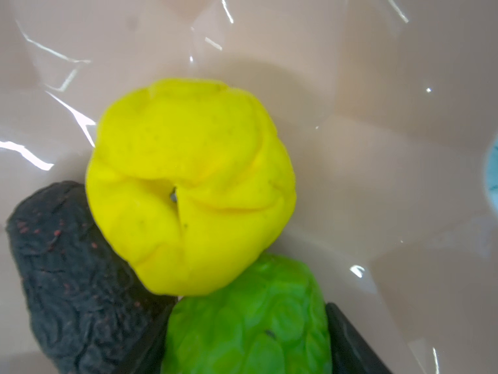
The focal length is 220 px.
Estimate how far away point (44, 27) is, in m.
0.08
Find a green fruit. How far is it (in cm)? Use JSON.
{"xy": [248, 347], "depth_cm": 6.5}
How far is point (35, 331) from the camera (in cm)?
8.1
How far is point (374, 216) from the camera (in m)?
0.10
